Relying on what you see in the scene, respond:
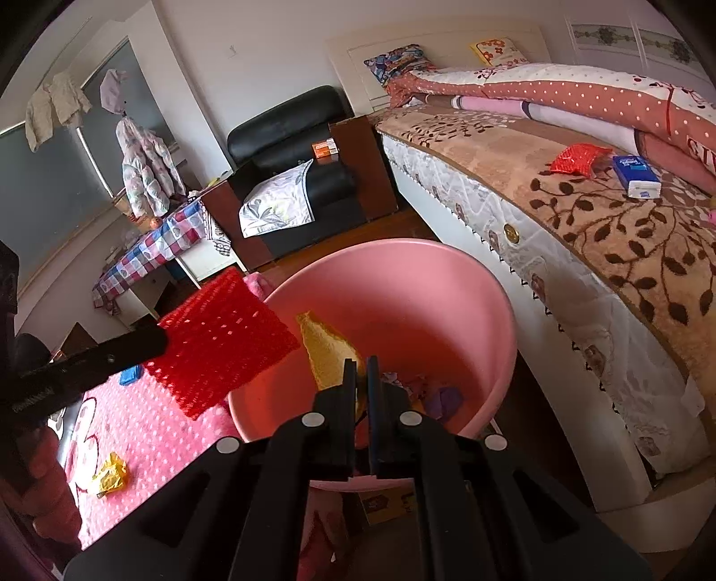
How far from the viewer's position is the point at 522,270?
42.6 centimetres

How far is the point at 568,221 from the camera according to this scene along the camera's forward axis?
9.79 inches

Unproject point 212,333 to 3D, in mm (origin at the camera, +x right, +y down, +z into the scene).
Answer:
(-83, 22, 140)

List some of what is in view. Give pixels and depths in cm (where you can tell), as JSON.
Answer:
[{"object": "bin", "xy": [448, 286], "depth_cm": 24.6}, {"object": "pink dotted desk", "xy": [148, 429], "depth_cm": 23.4}, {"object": "peel", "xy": [327, 353], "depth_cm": 14.0}, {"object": "crumpled yellow wrapper", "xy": [110, 474]}]

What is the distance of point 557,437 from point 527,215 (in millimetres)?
444

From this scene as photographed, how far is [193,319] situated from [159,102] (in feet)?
7.198

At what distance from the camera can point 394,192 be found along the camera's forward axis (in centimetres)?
133.3

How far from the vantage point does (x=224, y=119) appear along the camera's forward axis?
1494 mm

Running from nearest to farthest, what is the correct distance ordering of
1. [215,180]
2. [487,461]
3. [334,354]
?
[487,461] → [334,354] → [215,180]

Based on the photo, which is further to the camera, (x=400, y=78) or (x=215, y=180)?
(x=215, y=180)

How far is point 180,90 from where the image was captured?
3.902 feet

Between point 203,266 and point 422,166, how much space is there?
1387 mm

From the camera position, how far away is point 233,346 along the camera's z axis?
0.147 m

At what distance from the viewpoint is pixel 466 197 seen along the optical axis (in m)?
0.552

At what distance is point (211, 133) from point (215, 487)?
2.089 metres

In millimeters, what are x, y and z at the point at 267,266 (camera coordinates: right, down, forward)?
(-516, -157, 1483)

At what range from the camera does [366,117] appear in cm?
106.2

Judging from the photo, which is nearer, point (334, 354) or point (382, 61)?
point (334, 354)
